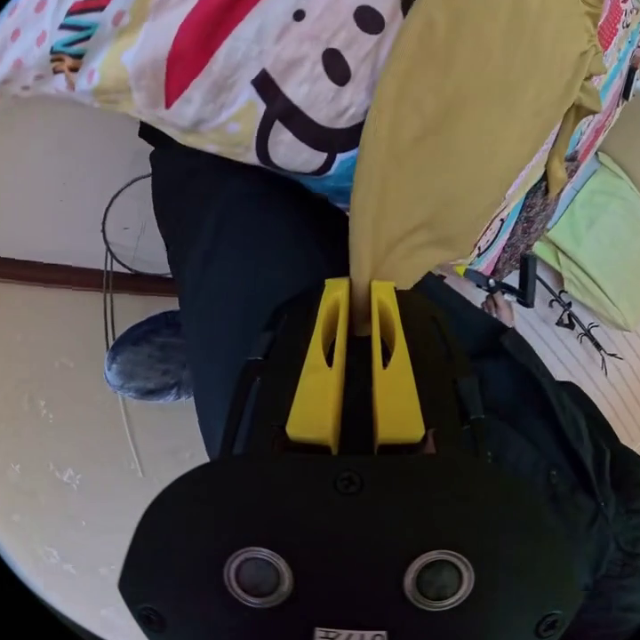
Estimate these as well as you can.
Q1. Need to know if point column 147, row 274 is further from the camera than point column 149, row 336.
A1. Yes

Q2. Quick one: depth of point column 566, row 232?
A2. About 50.4 inches

Q3. In this picture, how far from the camera is point column 554, row 309?
A3. About 65.6 inches

